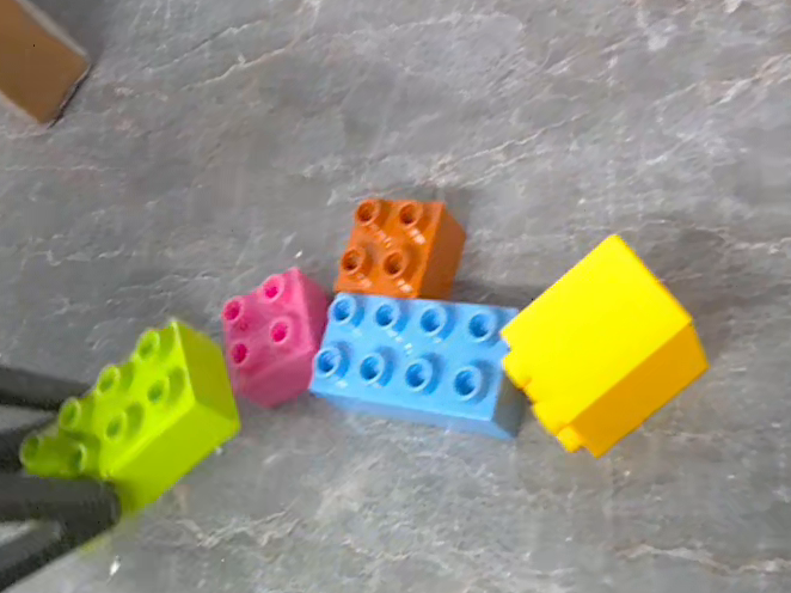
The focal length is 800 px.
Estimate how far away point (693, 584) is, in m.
0.202
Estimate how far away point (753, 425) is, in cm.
20.9
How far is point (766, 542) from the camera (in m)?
0.199
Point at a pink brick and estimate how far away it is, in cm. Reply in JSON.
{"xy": [276, 317], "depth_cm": 26.5}
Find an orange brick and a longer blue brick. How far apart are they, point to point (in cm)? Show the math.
Orange brick: pixel (403, 252), depth ≈ 24.6 cm
Longer blue brick: pixel (411, 358), depth ≈ 23.6 cm
Gap across the image ≈ 3.0 cm
Depth gap = 24.6 - 23.6 = 1.0 cm
Total distance = sqrt(gap across the image^2 + depth gap^2) = sqrt(3.0^2 + 1.0^2) = 3.2 cm
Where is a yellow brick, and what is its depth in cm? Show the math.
Position in the image: (602, 342)
Opposite edges: (534, 408), (668, 294)
Apparent size = sqrt((668 - 534)^2 + (408 - 294)^2) = 176 px
True size ≈ 4.3 cm
Depth = focal length * true size / apparent size = 800 * 4.3 / 176 = 19.5 cm
